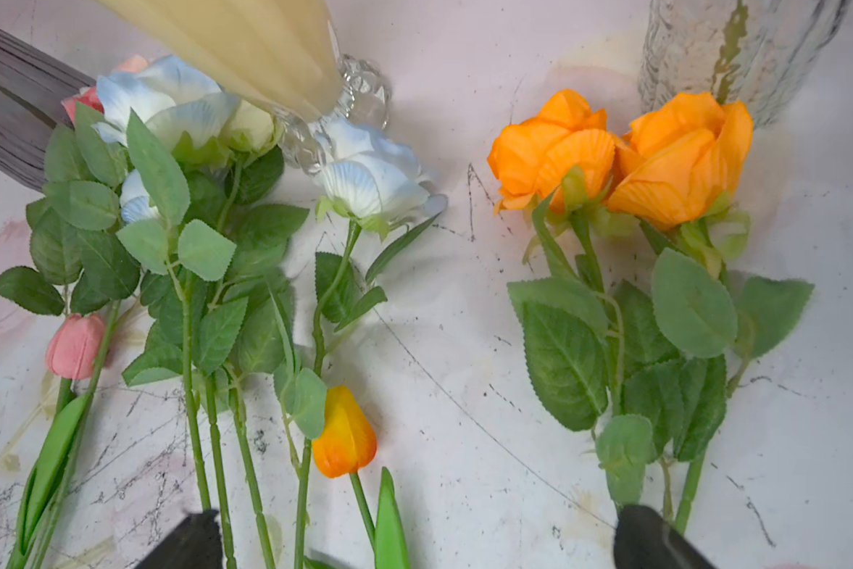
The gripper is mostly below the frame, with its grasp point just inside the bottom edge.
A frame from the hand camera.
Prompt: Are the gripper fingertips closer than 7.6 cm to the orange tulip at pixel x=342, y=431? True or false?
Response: false

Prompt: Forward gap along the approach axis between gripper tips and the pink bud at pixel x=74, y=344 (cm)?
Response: Projected onto the approach axis, the distance from the fingertips to the pink bud at pixel x=74, y=344 comes to 21.4 cm.

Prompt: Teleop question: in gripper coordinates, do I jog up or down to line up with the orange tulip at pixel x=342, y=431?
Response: In the gripper frame, pointing straight at the orange tulip at pixel x=342, y=431 requires the gripper to move down.

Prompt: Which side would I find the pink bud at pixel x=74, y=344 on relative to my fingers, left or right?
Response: To bring the tool in line with the pink bud at pixel x=74, y=344, nudge it left.

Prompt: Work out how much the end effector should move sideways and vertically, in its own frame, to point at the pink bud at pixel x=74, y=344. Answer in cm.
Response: The in-plane displacement from the gripper axis to the pink bud at pixel x=74, y=344 amounts to 23.9 cm left and 11.5 cm down.

